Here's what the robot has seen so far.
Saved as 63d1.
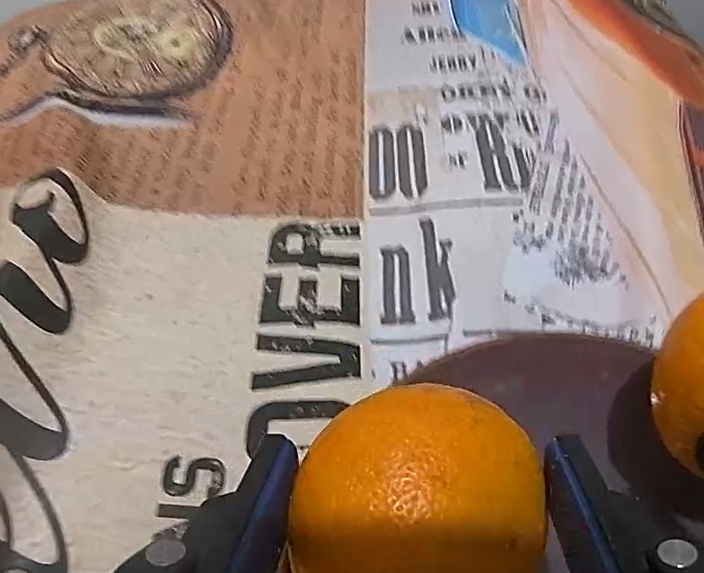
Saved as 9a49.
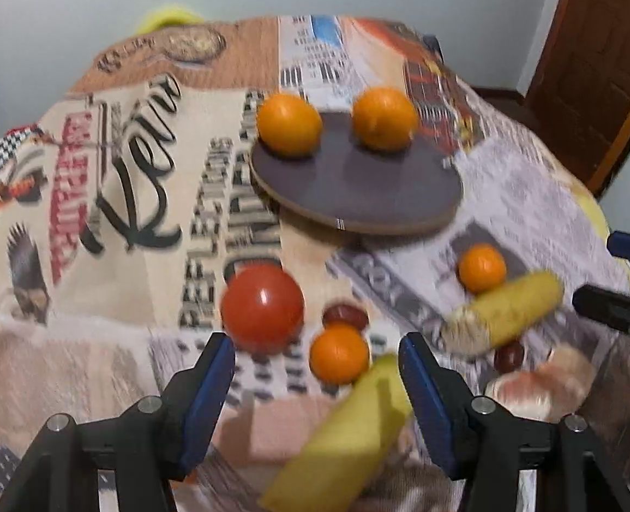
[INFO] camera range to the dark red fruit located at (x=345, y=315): 19.8 centimetres
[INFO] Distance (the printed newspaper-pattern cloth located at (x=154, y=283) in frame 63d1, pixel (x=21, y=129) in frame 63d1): 13.3 centimetres
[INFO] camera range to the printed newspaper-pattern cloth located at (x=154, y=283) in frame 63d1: 22.9 centimetres
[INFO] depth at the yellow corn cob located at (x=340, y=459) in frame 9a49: 13.0 centimetres
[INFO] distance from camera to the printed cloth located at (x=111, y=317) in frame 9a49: 19.0 centimetres
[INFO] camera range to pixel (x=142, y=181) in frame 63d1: 26.2 centimetres
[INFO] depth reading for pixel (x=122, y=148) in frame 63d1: 26.9 centimetres
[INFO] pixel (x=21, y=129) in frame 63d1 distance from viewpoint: 25.6 centimetres
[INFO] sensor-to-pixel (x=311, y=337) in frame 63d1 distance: 21.3 centimetres
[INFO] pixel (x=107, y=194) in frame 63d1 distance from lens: 25.0 centimetres
